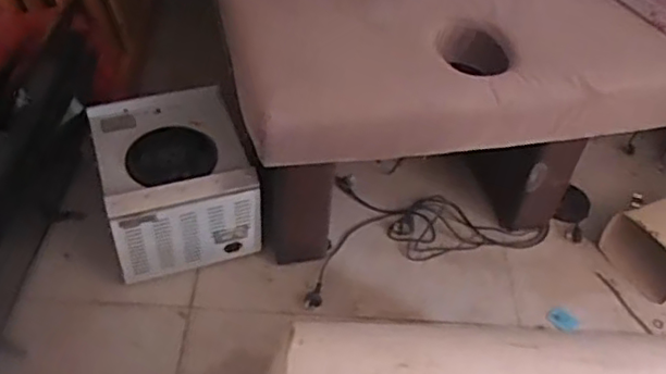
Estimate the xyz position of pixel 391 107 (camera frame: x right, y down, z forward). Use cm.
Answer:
(9.7, -13.3, 112.5)

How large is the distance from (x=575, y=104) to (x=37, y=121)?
1.181m

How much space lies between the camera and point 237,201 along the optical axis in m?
1.496

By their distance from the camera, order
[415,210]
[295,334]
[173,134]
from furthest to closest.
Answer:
[415,210] > [173,134] > [295,334]

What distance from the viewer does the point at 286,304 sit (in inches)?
61.53

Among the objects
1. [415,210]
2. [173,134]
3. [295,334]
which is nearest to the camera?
[295,334]

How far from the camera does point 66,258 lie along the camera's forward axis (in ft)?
5.193

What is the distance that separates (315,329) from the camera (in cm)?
110.1

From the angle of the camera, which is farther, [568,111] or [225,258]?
[225,258]

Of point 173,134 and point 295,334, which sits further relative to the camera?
point 173,134

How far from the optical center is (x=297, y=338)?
1078 millimetres

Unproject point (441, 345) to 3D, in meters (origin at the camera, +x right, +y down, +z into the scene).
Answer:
(0.171, 0.250, 1.070)

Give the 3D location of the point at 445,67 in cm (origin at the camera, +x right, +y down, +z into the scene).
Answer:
(20.3, -21.4, 122.0)

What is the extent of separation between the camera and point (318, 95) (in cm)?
108.2

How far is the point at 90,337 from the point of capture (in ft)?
4.427

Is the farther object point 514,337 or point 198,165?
point 198,165

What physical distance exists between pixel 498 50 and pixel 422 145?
24.6cm

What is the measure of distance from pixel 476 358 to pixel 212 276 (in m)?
0.718

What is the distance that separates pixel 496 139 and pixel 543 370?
0.402m

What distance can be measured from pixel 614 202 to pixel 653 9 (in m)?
0.698

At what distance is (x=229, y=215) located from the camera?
4.995 ft

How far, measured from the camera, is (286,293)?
1583mm

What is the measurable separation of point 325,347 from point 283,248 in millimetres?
617
